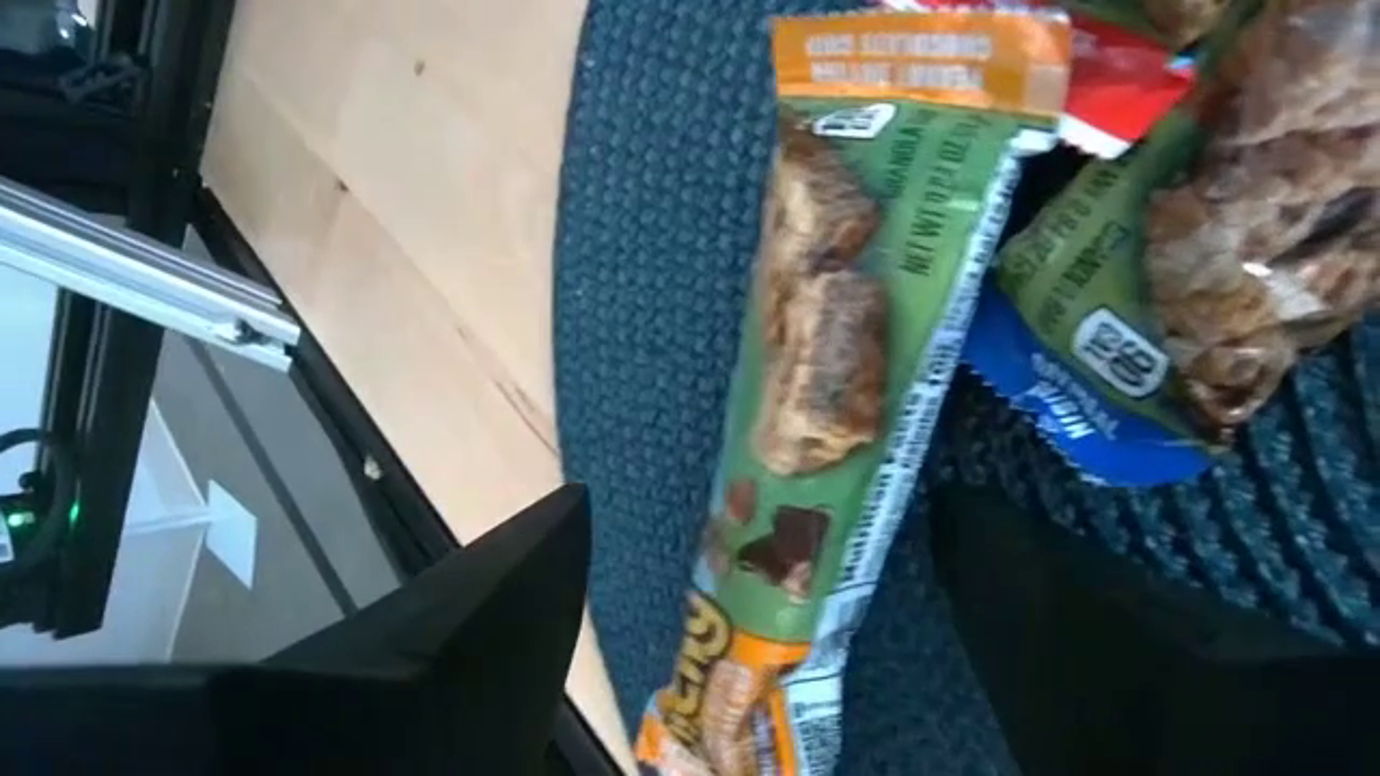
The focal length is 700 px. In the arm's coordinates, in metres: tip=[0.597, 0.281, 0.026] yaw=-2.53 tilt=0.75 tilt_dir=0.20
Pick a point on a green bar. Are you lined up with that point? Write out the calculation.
Green bar: pixel (850, 369)
Spot straight below the gripper: (768, 506)
Error right in the picture ≈ 0.016 m
Error up in the picture ≈ 0.022 m
Picture right, in the arm's axes = (cos(yaw), sin(yaw)) = (cos(-2.53), sin(-2.53)) = (-0.819, -0.574)
Picture up, in the arm's axes = (-sin(yaw), cos(yaw)) = (0.574, -0.819)
Move = error right * picture right + error up * picture up = 0.016 * (-0.819, -0.574) + 0.022 * (0.574, -0.819) = (0.000, -0.027) m
Goal = tip + move = (0.597, 0.281) + (0.000, -0.027) = (0.597, 0.254) m
Distance to move = sqrt(0.000^2 + (-0.027)^2) = 0.027 m
Lined up (within 0.02 m)? 0.027 >= 0.02, so no
